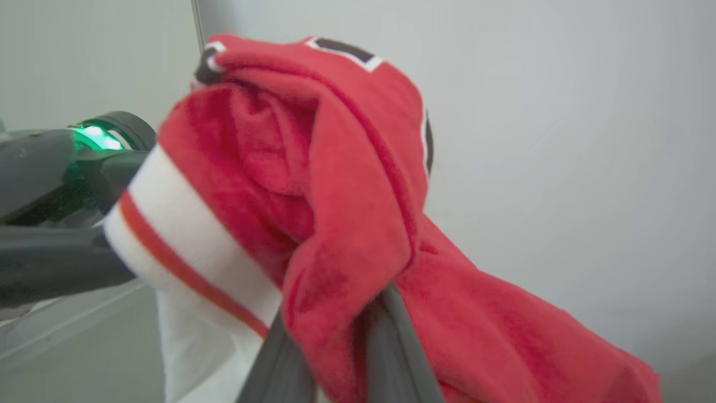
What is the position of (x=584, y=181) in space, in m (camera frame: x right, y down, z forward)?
(0.343, -0.030, 0.492)

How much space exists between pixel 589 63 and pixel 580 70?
0.040 feet

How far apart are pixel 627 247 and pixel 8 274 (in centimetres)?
64.2

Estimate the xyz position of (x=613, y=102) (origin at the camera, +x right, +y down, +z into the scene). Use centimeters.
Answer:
(34.5, -13.4, 43.8)

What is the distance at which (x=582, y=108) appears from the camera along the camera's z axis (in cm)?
46.5

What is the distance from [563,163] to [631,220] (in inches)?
4.89

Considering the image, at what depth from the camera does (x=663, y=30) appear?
1.248 feet

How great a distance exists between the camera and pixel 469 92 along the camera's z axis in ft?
1.866

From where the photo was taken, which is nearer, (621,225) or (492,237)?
(621,225)

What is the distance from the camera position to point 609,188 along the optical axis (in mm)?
473

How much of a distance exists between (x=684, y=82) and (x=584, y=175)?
15.9 centimetres

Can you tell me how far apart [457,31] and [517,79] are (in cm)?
13.1

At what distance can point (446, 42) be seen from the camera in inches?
22.35

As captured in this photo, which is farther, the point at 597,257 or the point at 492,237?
the point at 492,237

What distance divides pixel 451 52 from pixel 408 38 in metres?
0.095

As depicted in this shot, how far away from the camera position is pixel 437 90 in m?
0.606

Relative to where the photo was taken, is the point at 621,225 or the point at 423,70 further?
the point at 423,70

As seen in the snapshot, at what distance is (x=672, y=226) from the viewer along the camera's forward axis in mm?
435

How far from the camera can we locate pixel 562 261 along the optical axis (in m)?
0.552

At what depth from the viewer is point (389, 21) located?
62.6 centimetres

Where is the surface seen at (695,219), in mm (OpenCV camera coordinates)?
(445, 23, 415)
